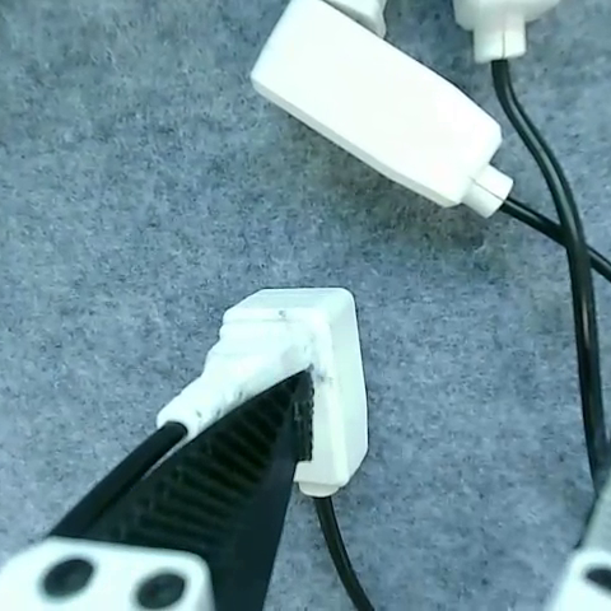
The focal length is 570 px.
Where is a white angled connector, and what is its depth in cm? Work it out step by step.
Location: (383, 107)
Opposite edges: (271, 34), (509, 188)
Size in pixels = sqrt((509 - 271)^2 + (188 - 34)^2) = 283 px
Actual size ≈ 5.6 cm
Depth = focal length * actual size / size in pixels = 570 * 5.6 / 283 = 11.3 cm
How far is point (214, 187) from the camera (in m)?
0.147
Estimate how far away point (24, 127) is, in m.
0.151
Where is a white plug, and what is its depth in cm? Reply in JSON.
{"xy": [497, 22], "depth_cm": 10.5}
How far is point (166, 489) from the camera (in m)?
0.089
